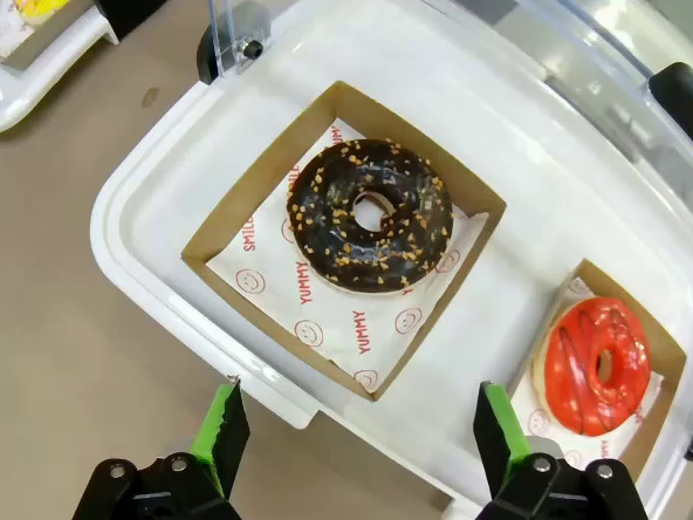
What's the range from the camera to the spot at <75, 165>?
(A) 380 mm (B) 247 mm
B

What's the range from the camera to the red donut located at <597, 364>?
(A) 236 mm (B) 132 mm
A

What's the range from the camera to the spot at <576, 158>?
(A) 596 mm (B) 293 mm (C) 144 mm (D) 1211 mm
B

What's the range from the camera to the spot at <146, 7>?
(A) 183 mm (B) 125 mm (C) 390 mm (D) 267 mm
D

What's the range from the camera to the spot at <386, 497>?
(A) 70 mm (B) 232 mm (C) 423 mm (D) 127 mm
B

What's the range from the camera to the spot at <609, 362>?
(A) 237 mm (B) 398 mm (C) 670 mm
A

